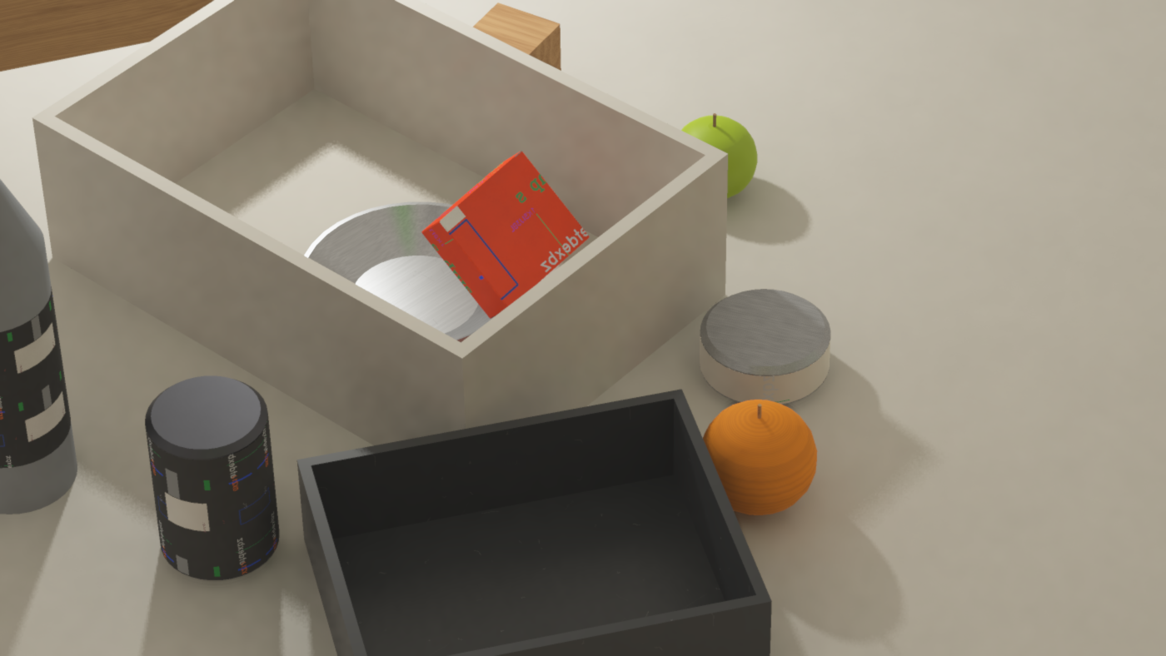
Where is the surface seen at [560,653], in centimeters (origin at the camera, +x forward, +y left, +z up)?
(202.7, 1.3, -18.8)

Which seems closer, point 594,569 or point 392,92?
point 594,569

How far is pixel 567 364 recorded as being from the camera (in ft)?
7.327

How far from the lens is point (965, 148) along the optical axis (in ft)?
8.122

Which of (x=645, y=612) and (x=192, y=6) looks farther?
(x=192, y=6)

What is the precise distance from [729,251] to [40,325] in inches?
19.93

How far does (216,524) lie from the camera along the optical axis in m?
2.123

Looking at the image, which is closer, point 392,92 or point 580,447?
point 580,447

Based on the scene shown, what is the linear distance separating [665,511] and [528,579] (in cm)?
10.3

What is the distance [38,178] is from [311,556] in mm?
445

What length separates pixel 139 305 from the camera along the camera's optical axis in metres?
2.354

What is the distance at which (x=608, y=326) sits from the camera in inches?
88.73

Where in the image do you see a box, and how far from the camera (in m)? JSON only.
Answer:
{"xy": [505, 234], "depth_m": 2.294}

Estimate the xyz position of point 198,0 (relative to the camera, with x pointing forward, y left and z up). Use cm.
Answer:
(387.9, 42.5, 36.2)

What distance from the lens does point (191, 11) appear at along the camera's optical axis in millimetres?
3864

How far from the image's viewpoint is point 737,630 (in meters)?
2.053

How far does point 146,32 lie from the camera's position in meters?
3.835

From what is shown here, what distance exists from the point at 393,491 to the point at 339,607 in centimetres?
13.8
